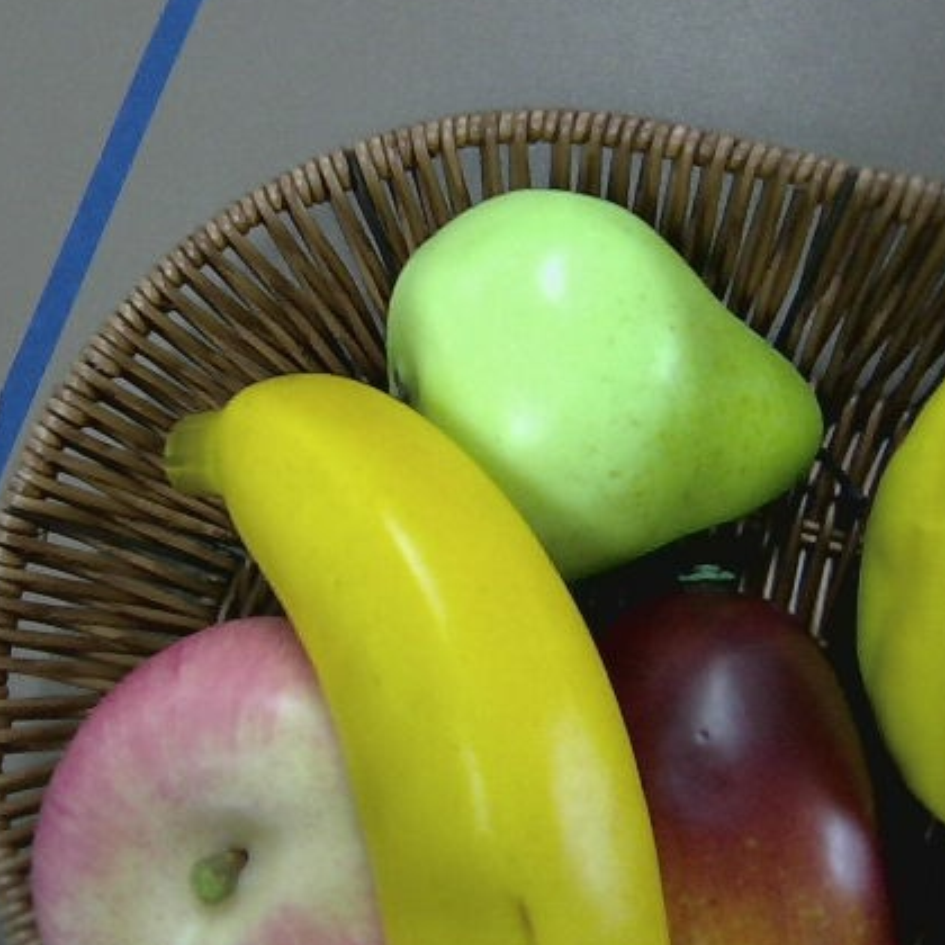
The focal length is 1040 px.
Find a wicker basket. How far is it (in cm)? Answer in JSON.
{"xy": [136, 538], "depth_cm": 24.4}
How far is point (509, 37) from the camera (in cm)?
26.8
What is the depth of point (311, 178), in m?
0.23
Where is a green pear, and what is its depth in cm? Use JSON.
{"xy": [581, 383], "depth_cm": 18.0}
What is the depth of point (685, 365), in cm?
18.5
